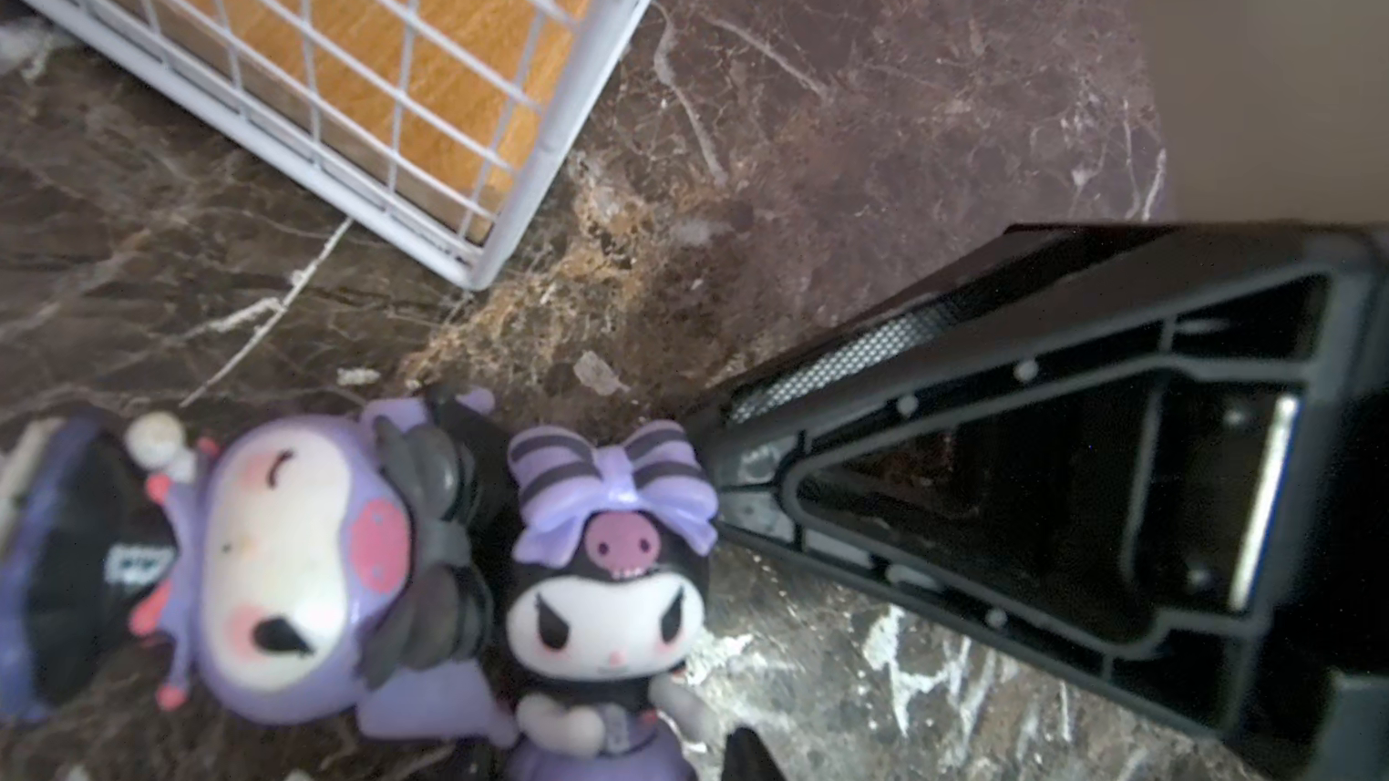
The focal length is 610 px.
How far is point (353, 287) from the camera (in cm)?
11.0
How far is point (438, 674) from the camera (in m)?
0.08
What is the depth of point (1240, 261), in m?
0.08
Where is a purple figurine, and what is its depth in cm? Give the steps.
Pixel: (609, 566)
Opposite edges: (504, 635), (697, 639)
Size in the image = sqrt((697 - 504)^2 + (639 - 635)^2) = 193 px
Actual size ≈ 2.9 cm
Depth = focal length * actual size / size in the image = 610 * 2.9 / 193 = 9.2 cm
